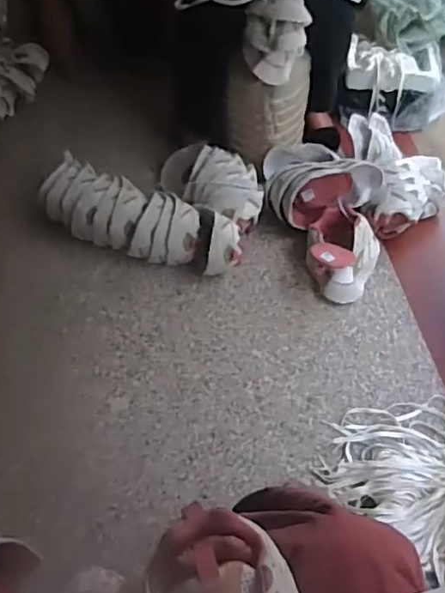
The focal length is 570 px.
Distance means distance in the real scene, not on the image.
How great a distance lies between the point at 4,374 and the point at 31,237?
0.377m

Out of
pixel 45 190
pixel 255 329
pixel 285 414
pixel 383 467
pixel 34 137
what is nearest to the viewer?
pixel 383 467

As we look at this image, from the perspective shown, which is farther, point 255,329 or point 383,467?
point 255,329

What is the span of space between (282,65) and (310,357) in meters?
0.632

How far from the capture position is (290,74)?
4.206ft

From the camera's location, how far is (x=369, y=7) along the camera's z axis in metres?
1.661

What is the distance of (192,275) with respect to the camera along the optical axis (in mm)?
1299

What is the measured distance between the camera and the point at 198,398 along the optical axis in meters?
1.103

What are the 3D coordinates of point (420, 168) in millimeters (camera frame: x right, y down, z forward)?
(479, -306, 1341)

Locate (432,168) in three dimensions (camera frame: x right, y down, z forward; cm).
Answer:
(51.7, -31.2, 136.3)

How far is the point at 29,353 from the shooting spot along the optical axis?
1.192m

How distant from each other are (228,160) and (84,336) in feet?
1.687

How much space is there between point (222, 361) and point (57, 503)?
39.0cm

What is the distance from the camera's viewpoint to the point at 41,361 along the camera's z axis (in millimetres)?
1176

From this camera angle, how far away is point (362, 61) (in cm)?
156.9

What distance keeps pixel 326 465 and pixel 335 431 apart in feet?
0.240

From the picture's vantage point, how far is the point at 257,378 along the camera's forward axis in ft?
3.684

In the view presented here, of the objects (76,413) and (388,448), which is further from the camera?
(76,413)

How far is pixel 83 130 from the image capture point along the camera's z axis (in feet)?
5.510

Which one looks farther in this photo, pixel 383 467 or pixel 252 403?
pixel 252 403

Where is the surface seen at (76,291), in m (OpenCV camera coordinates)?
(-0.313, -0.009, 1.288)

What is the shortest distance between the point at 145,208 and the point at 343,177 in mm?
449

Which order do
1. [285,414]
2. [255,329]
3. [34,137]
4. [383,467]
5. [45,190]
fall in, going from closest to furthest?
[383,467]
[285,414]
[255,329]
[45,190]
[34,137]
